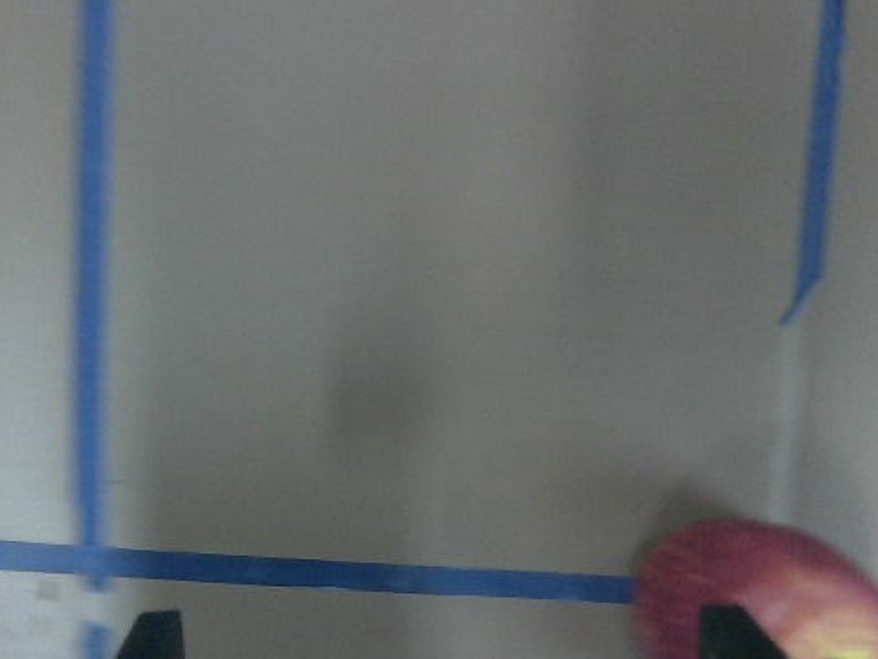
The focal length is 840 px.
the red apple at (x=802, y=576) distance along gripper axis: 13 cm.
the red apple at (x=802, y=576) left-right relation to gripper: Right.
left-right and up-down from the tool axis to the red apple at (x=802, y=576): Right by 14 cm, down by 5 cm.
